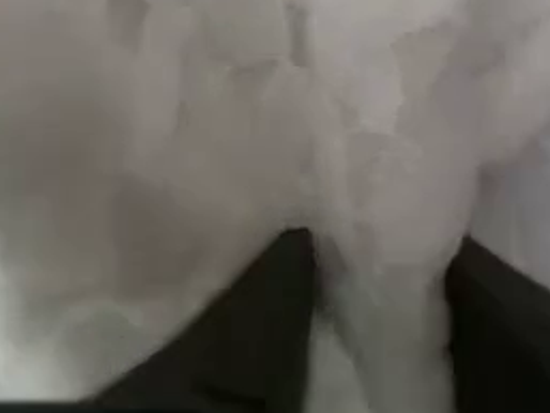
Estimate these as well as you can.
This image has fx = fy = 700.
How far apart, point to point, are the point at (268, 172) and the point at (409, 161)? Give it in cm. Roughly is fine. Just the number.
2
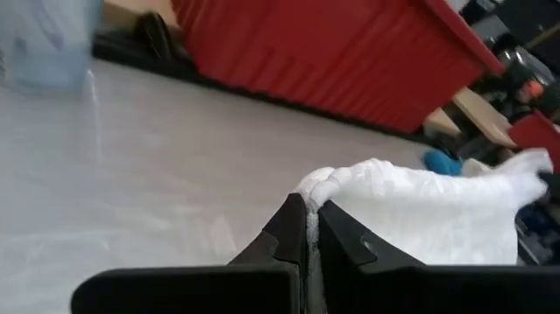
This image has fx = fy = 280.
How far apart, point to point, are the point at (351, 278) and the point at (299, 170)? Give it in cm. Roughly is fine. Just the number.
29
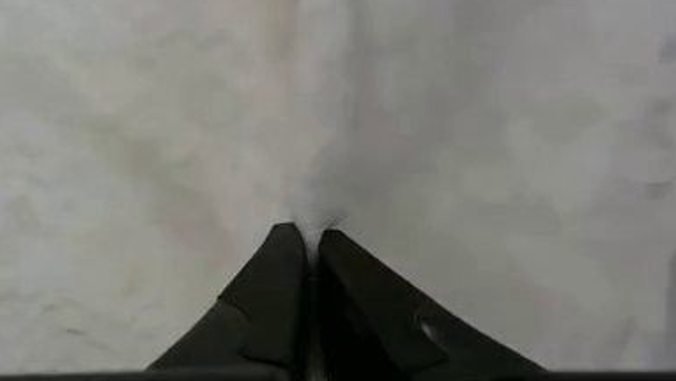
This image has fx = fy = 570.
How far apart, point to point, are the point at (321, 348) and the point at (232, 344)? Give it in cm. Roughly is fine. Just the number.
3
